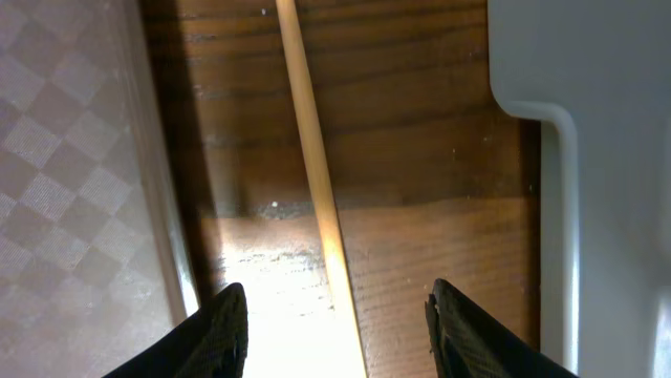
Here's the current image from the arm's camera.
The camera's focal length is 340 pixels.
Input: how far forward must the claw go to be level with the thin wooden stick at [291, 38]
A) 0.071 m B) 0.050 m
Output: B)
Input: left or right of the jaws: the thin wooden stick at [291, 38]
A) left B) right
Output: A)
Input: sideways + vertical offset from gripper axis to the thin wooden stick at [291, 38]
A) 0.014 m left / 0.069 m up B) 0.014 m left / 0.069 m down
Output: A)
